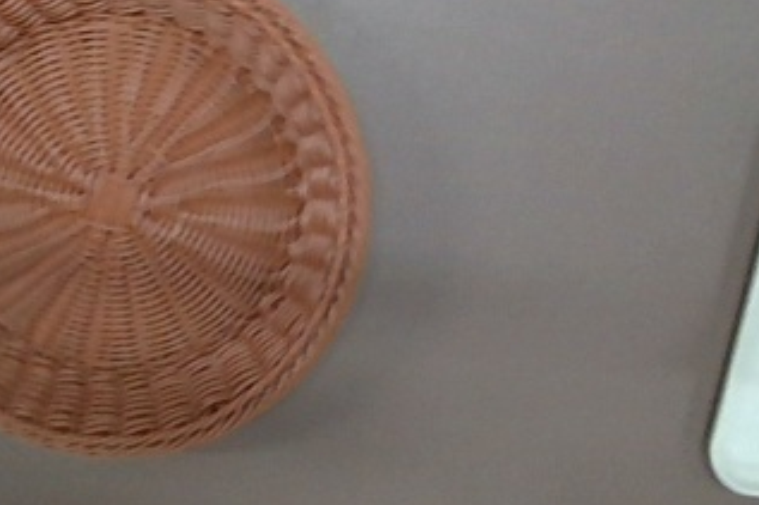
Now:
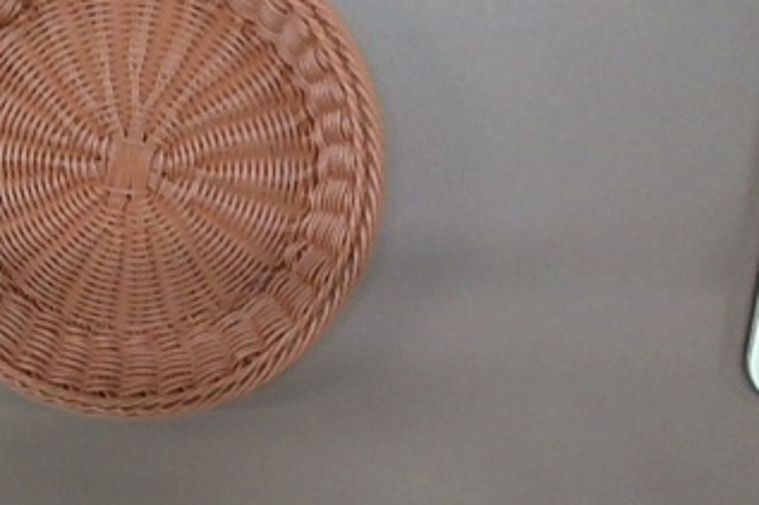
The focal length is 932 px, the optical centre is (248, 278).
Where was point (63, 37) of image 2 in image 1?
[57, 67]
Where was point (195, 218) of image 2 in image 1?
[173, 260]
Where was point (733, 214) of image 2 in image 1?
[706, 300]
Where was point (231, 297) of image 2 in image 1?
[202, 342]
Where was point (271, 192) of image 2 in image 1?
[253, 241]
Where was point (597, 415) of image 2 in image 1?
[557, 487]
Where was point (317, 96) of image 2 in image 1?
[306, 150]
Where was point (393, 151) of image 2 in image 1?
[378, 210]
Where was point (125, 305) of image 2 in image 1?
[96, 340]
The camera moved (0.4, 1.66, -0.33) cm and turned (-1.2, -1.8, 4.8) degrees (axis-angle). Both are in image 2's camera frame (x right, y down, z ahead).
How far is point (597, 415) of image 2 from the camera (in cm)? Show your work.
Match in image 1: (557, 487)
Lens distortion: small
Without the rotation = (557, 487) rotated by (1.2, 1.8, -4.8) degrees = (604, 441)
Shift in y = 441 − 415 = 26 px
Pixels from centre = 441 − 278 = 163 px
Depth = (focal length × move down − pixels from centre × move ahead) / shift = (932 × 1.66 − 163 × (-0.33)) / 26 = (1547.12 − (-53.79)) / 26 = 1600.91 / 26 = 61.6 cm
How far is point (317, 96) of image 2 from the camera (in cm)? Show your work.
Match in image 1: (306, 150)
Lens distortion: small
Without the rotation = (306, 150) rotated by (1.2, 1.8, -4.8) degrees = (324, 124)
Shift in y = 124 − 96 = 28 px
Pixels from centre = 124 − 278 = -154 px
Depth = (focal length × move down − pixels from centre × move ahead) / shift = (932 × 1.66 − (-154) × (-0.33)) / 28 = (1547.12 − 50.82) / 28 = 1496.3 / 28 = 53.4 cm
